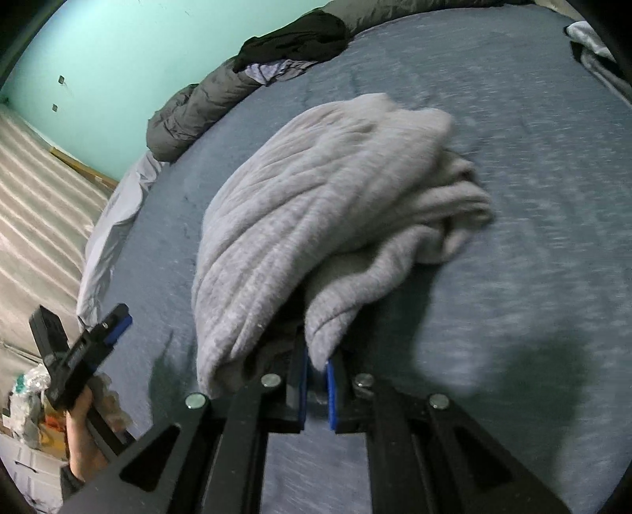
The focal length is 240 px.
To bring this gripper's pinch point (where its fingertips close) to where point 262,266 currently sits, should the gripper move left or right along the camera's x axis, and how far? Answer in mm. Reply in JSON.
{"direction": "left", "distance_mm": 25}

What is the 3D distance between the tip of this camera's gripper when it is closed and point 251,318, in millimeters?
41

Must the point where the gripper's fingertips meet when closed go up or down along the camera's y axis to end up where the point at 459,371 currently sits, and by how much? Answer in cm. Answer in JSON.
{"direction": "down", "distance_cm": 2.6}

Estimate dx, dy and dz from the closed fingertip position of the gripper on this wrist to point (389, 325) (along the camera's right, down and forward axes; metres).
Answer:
(0.050, 0.003, 0.029)

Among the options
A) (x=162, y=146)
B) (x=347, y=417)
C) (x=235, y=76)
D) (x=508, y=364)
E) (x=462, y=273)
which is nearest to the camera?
(x=347, y=417)

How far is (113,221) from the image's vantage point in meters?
0.842

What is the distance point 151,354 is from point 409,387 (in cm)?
41.7

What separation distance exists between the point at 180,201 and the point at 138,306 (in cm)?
29.7

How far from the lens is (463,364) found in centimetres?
12.0

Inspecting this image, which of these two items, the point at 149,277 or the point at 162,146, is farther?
the point at 162,146

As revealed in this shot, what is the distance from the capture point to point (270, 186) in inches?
4.85

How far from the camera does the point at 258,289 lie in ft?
0.349

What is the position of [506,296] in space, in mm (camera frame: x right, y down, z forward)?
(123, 18, 118)

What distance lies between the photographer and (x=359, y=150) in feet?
0.406

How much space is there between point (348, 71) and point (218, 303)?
530mm

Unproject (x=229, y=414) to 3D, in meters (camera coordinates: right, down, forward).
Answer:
(-0.026, 0.045, 0.062)

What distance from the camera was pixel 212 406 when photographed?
0.069m

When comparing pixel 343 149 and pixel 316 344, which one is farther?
pixel 343 149

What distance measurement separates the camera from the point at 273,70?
0.593 m

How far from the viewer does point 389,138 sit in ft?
0.402

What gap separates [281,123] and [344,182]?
391 mm

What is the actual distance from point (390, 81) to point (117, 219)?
1.200 metres

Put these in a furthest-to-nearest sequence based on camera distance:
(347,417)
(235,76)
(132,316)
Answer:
1. (235,76)
2. (132,316)
3. (347,417)

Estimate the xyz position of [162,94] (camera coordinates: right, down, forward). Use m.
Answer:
(-0.865, -0.987, 0.894)

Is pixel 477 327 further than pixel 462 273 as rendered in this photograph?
No

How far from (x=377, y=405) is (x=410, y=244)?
8.9 centimetres

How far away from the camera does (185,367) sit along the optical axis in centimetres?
27.2
